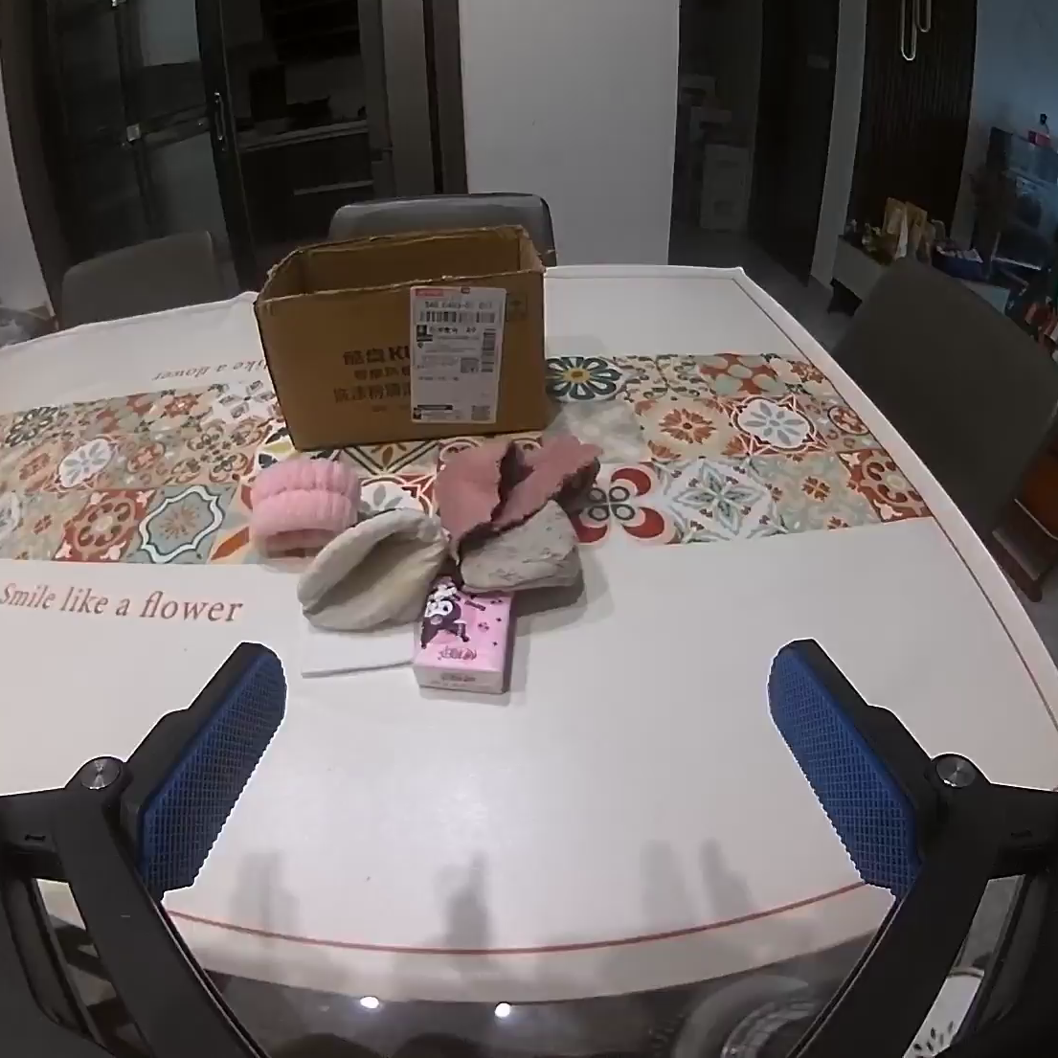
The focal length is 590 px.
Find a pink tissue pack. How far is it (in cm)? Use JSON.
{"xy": [466, 632], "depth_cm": 32.8}
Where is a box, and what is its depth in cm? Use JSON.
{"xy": [360, 372], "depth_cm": 46.6}
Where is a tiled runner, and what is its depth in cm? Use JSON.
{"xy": [716, 446], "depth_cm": 50.4}
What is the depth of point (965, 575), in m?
0.371
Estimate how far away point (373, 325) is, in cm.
44.1
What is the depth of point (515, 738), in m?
0.304
